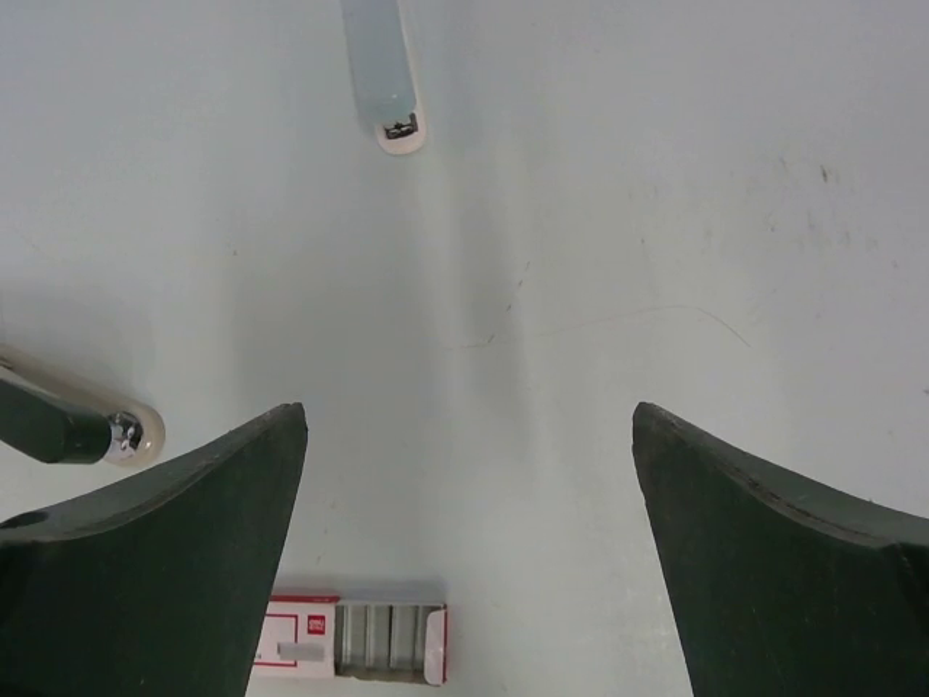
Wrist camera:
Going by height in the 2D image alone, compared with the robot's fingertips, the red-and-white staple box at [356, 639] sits lower.
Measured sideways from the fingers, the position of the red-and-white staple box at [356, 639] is 2.4 inches left.
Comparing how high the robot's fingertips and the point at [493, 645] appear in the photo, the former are higher.
